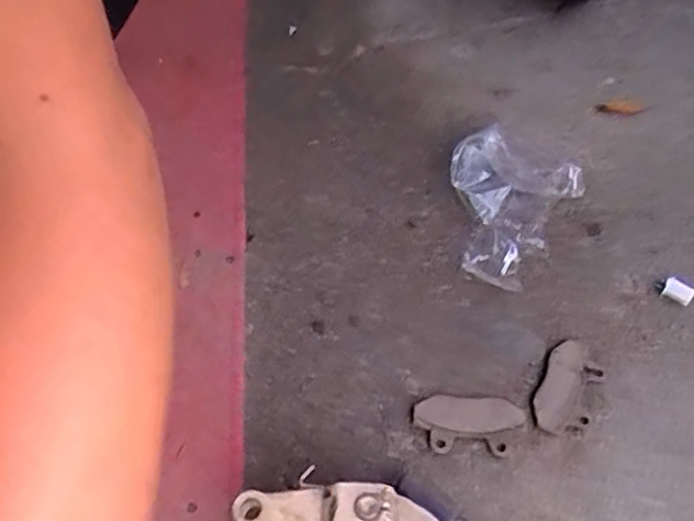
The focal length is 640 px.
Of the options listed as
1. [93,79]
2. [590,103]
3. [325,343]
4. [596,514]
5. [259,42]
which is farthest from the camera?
[259,42]

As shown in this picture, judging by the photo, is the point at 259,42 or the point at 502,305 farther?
the point at 259,42

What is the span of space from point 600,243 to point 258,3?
0.439 m

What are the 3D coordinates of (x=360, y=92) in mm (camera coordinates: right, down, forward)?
(13, -164, 626)

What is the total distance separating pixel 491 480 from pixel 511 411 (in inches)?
1.86

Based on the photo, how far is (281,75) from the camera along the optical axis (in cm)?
64.3

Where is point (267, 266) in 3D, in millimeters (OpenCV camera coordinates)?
(-63, 5, 508)

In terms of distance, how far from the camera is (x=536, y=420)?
1.394 ft

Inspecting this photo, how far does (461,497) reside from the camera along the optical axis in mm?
400

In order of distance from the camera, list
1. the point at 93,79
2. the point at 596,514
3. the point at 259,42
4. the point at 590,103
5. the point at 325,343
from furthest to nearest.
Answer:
the point at 259,42
the point at 590,103
the point at 325,343
the point at 596,514
the point at 93,79

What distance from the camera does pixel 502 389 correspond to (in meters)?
0.437

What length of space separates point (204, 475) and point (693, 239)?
0.397m

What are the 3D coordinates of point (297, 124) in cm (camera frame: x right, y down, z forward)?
(-4.9, -13.3, 62.7)

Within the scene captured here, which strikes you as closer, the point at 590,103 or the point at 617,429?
the point at 617,429

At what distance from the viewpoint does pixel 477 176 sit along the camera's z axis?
1.794 ft

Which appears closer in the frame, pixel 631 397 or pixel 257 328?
pixel 631 397

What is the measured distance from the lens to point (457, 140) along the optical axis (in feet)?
1.753

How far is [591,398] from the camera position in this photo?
43.0cm

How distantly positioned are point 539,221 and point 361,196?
5.90 inches

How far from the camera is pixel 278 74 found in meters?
0.643

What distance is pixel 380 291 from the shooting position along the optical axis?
0.488 metres

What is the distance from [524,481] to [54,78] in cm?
35.3

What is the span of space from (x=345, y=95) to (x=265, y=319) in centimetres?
26.2
